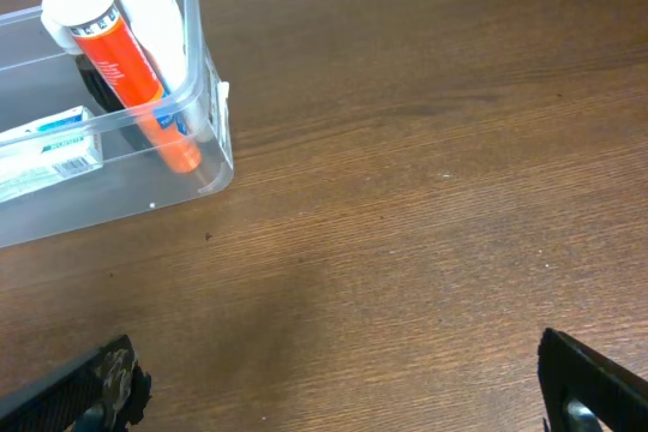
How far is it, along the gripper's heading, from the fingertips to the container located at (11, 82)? Approximately 252 millimeters
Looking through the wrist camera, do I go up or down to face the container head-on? Up
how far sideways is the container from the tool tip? 251 millimeters to the left
